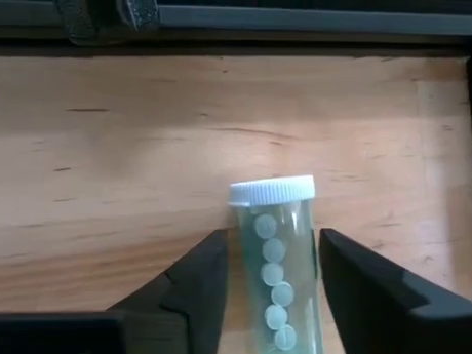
the white cap at [269, 191] len (centimetres) = 2.7
measured depth of the white cap at [269, 191] (centimetres) = 10.1
